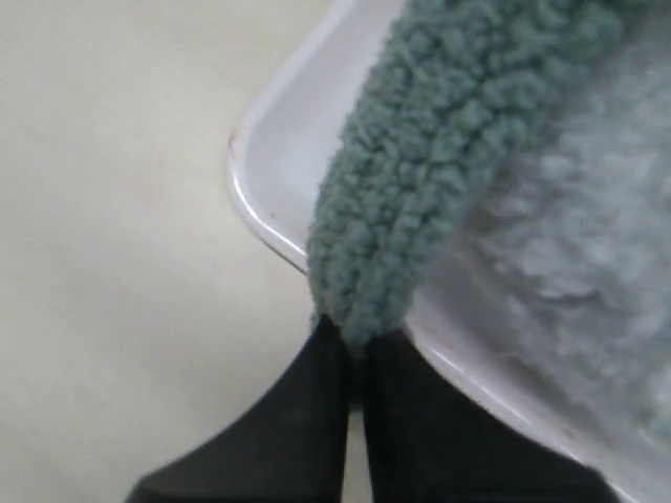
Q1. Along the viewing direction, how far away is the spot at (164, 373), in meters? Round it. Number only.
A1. 0.17

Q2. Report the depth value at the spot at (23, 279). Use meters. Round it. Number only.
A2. 0.17

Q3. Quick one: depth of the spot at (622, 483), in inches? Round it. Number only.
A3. 6

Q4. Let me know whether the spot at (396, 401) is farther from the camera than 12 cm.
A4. No.

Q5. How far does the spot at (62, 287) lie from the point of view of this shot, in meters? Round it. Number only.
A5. 0.17

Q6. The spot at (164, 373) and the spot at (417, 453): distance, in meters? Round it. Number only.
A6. 0.12

